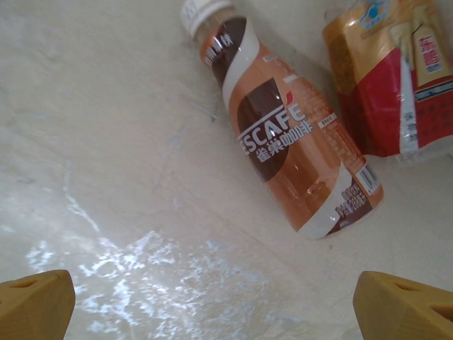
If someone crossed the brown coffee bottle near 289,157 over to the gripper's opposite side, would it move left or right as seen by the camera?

Left

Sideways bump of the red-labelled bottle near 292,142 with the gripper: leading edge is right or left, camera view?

Right

